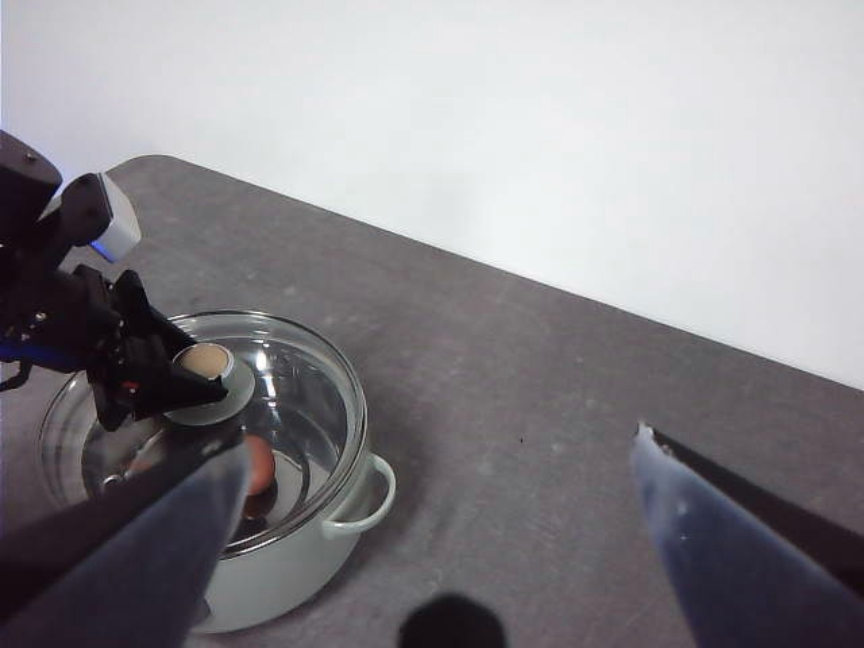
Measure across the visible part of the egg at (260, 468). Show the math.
True span ≈ 4.6 cm
Edge pixels: (259, 436), (262, 491)
Span in the image = √((262 - 259)² + (491 - 436)²) = 55 px
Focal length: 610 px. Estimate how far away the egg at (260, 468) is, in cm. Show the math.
Depth = focal length · true span / span in the image = 610 · 4.6 / 55 = 51.0 cm
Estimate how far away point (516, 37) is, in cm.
70.3
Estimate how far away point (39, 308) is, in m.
0.369
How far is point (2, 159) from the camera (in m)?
0.329
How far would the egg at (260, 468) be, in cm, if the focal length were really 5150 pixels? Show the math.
Depth = focal length · true span / span in the image = 5150 · 4.6 / 55 = 430.7 cm
